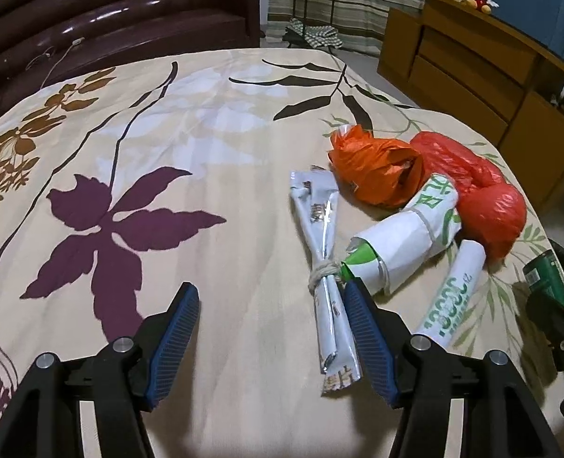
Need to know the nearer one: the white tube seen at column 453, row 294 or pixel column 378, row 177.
the white tube seen at column 453, row 294

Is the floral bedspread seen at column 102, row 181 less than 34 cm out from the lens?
yes

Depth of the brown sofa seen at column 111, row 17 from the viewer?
118.6 cm

